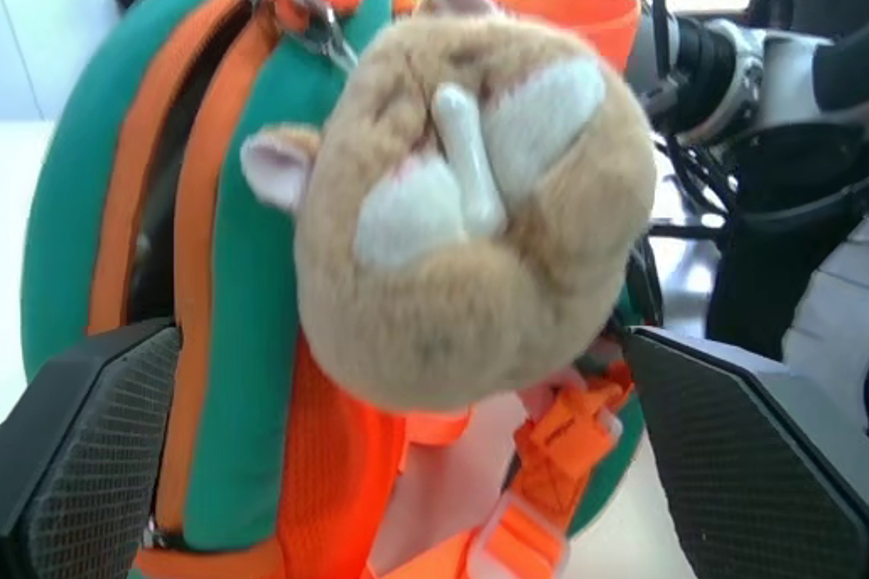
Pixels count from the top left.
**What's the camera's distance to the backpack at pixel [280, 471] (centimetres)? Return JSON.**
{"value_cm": 16.8}

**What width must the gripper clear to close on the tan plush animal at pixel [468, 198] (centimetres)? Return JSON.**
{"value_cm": 7.0}

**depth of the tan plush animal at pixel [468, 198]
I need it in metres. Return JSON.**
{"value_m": 0.112}

